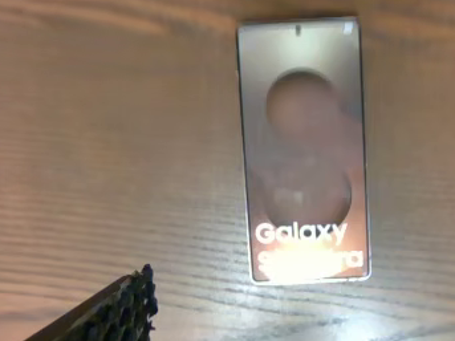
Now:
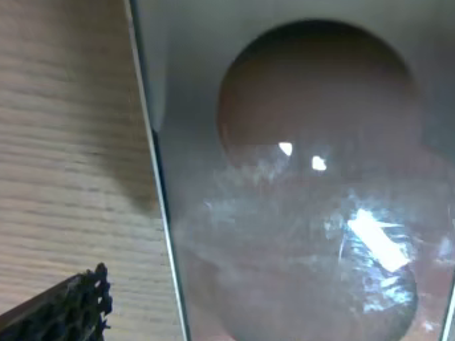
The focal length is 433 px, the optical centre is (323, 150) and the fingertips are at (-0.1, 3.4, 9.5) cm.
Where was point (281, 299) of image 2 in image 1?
[292, 195]
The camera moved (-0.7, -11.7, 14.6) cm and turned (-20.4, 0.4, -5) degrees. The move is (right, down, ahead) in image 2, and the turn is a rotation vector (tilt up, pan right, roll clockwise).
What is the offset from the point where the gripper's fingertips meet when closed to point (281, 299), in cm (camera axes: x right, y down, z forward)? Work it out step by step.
Match in image 1: (292, 195)
Lens distortion: small
With the camera's turn undone = (292, 195) rotated by (20.4, -0.4, 5) degrees = (291, 35)
Shift in y = 35 - 299 = -264 px
Pixels from centre = 35 - 150 = -115 px
Depth = (focal length * move down - pixels from centre * move ahead) / shift = (433 * (-11.7) - (-115) * 14.6) / (-264) = (-5066.1 - (-1679)) / (-264) = -3387.1 / (-264) = 12.8 cm
Right of the camera = (x - centre x) * depth / focal length = (281 - 323) * 12.8 / 433 = -1.2 cm
Down from the camera = (y - centre y) * depth / focal length = (299 - 150) * 12.8 / 433 = 4.4 cm
From the fingertips = (right, down, depth) - fingertips = (-1.2, 4.4, 12.8) - (-0.1, 3.4, 9.5) = (-1.1, 1.0, 3.3) cm
Is that point where the fingertips would close? no
